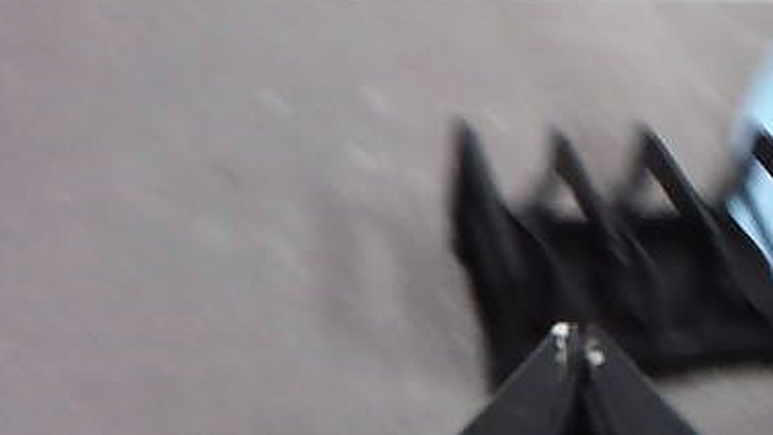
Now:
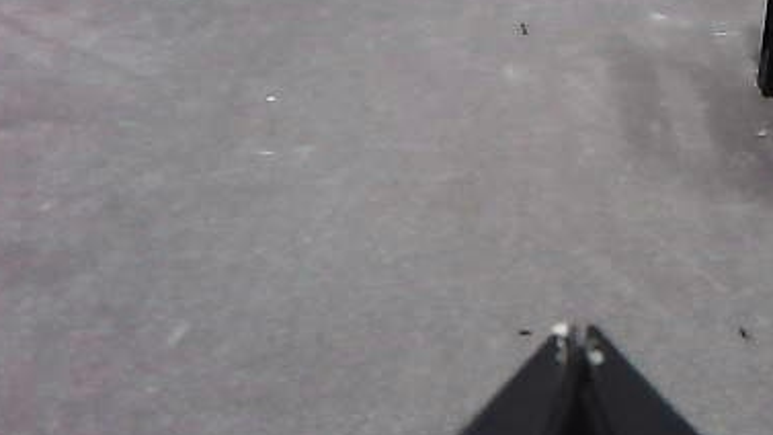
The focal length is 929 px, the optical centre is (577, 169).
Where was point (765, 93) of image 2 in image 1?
[452, 254]
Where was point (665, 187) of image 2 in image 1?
[354, 370]
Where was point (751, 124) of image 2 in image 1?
[437, 289]
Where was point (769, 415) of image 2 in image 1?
out of view
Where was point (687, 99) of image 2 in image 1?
[382, 262]
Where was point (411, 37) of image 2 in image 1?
[106, 187]
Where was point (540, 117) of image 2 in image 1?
[239, 290]
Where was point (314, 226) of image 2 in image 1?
out of view
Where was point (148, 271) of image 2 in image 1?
out of view
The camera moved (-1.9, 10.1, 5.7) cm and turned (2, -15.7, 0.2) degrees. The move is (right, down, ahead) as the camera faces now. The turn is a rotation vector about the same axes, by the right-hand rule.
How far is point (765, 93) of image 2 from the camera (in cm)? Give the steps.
In image 1: (452, 254)
Lens distortion: small
Corrected for the turn = (452, 254) rotated by (-2, 15.7, -0.2) degrees = (709, 287)
Disparity in y = 287 - 93 = 194 px
Pixels from centre = 287 - 169 = 118 px
Depth = (focal length * move down - pixels from centre * move ahead) / disparity = (929 * 10.1 - 118 * 5.7) / 194 = (9382.9 - 672.6) / 194 = 8710.3 / 194 = 44.9 cm
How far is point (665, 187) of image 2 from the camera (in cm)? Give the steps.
In image 1: (354, 370)
Lens distortion: small
Corrected for the turn = (354, 370) rotated by (-2, 15.7, -0.2) degrees = (613, 399)
Disparity in y = 399 - 187 = 212 px
Pixels from centre = 399 - 169 = 230 px
Depth = (focal length * move down - pixels from centre * move ahead) / disparity = (929 * 10.1 - 230 * 5.7) / 212 = (9382.9 - 1311) / 212 = 8071.9 / 212 = 38.1 cm
